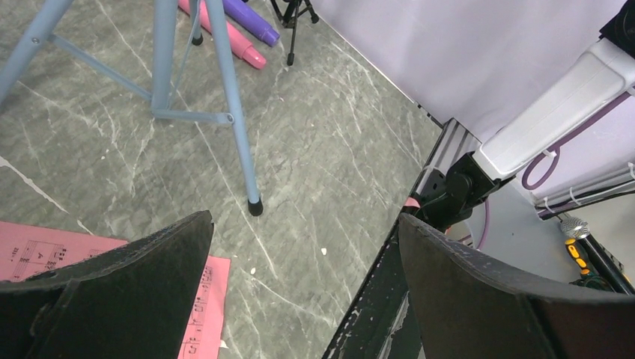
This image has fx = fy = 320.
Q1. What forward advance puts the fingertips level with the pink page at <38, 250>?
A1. around 66 millimeters

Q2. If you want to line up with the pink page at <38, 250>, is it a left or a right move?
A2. left

